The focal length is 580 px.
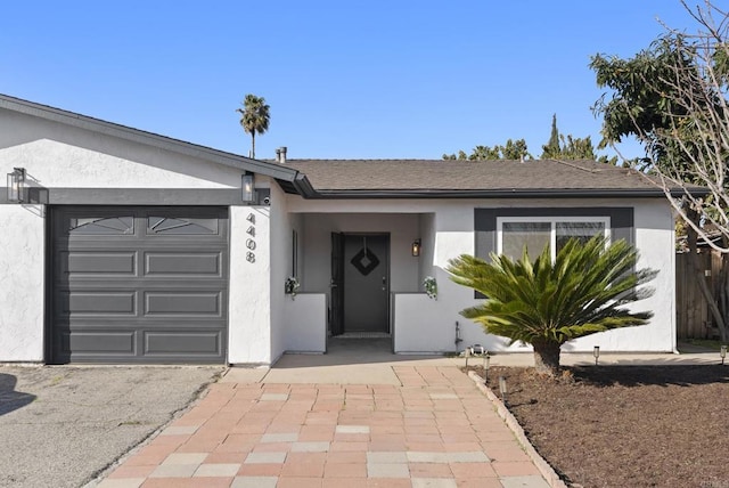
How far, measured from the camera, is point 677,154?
10.7 m

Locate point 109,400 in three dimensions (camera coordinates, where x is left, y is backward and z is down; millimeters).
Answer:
(2838, -6492, 1746)

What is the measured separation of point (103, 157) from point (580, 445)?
7.09 metres

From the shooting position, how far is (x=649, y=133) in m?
10.3

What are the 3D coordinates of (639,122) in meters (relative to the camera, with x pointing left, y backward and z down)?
(-5.38, -11.38, -2.37)

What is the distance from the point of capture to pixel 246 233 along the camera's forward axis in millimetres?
8258

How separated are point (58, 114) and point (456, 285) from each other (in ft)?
21.1

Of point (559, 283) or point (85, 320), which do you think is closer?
point (559, 283)

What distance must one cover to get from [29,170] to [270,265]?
3.68 meters

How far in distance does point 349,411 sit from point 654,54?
862cm

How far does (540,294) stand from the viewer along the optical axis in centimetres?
673

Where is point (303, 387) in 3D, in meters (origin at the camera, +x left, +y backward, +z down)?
(0.76, -7.24, 1.78)

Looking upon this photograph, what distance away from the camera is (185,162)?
27.2 feet

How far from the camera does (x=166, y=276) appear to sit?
841 cm

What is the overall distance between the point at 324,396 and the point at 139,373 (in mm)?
2796

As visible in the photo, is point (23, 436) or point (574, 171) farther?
point (574, 171)

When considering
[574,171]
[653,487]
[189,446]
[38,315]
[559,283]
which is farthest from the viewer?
[574,171]

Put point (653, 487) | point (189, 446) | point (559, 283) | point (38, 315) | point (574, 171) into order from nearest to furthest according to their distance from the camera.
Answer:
point (653, 487) < point (189, 446) < point (559, 283) < point (38, 315) < point (574, 171)

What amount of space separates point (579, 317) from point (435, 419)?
2.44 metres

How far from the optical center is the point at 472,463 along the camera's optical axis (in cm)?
458

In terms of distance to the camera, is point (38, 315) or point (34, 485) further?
point (38, 315)

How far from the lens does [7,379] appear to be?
24.7 feet

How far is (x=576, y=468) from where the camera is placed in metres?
4.36
